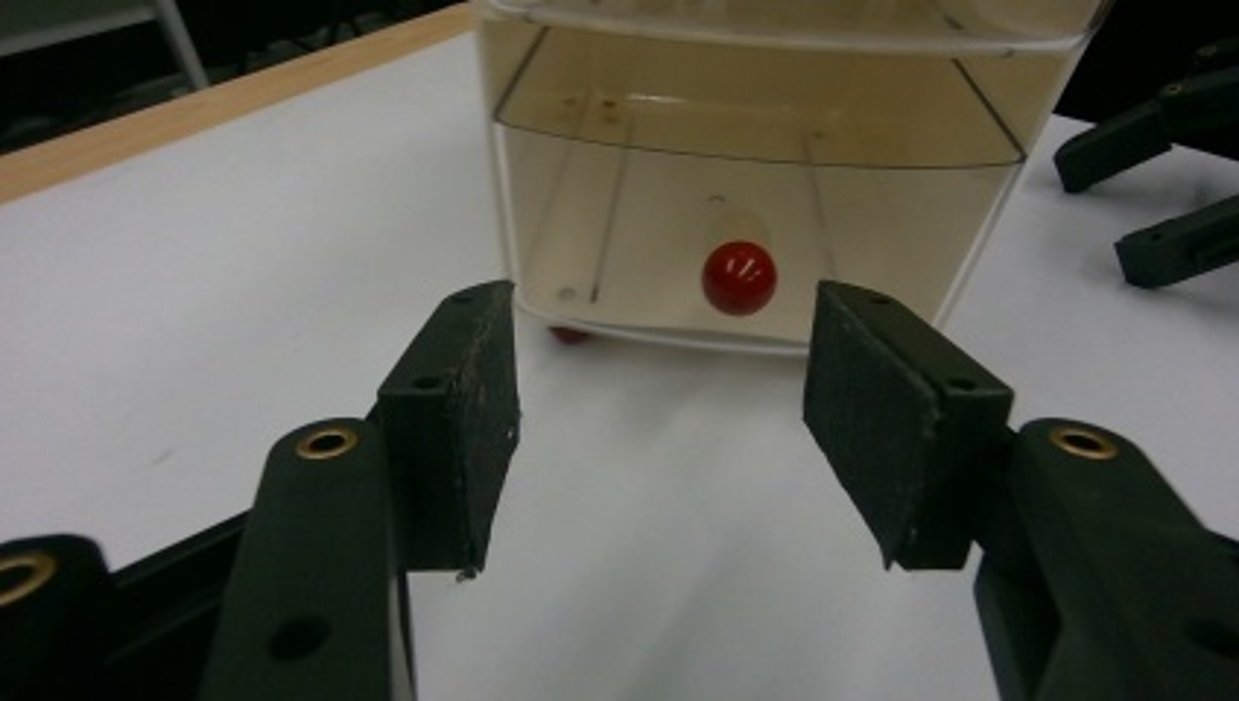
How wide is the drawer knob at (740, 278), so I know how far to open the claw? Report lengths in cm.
1.7 cm
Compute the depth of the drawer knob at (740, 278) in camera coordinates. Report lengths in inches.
5.8 in
